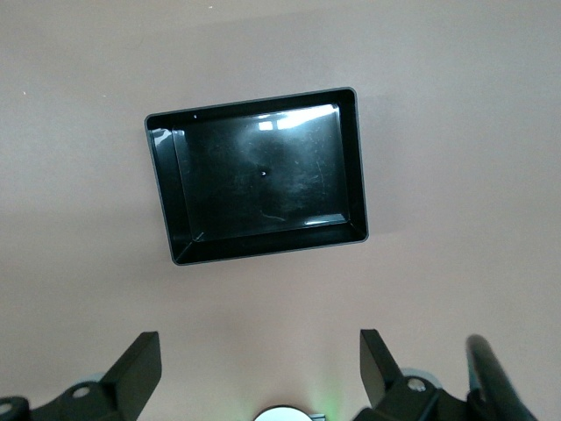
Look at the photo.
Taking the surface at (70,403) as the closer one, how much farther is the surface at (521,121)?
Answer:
19.6 in
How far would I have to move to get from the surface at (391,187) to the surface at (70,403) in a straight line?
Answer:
23.5 in
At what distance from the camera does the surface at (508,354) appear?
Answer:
27.1 in
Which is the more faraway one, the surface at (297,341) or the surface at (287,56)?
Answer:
the surface at (297,341)
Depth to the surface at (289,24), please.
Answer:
22.5 in
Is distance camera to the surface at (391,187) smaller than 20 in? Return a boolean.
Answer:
false
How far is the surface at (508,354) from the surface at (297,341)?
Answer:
17.1 in
